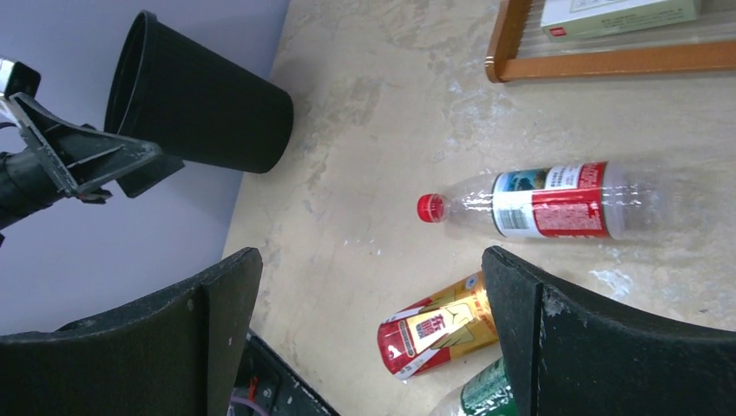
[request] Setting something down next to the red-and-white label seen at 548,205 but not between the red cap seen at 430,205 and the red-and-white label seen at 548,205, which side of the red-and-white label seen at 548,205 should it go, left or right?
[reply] Right.
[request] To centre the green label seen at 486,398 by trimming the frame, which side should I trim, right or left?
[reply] Left.
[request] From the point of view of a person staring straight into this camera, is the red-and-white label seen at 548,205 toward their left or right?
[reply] Left.
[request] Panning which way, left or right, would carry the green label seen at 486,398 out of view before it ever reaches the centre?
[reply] Left.
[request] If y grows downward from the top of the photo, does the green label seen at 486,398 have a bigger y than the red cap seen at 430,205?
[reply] Yes.
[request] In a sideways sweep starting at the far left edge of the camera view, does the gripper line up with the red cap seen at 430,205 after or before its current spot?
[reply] After.
